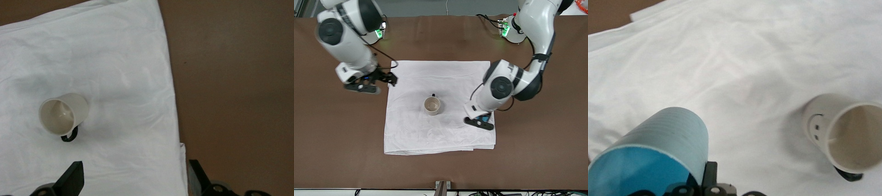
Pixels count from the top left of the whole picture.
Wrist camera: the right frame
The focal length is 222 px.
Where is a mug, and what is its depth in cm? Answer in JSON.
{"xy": [851, 133], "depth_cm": 34.4}
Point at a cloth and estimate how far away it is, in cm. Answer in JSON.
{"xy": [733, 58], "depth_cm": 33.2}
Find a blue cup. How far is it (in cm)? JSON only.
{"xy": [648, 158], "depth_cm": 20.8}
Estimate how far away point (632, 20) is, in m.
0.320
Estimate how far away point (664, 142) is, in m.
0.130
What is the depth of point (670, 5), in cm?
31.9
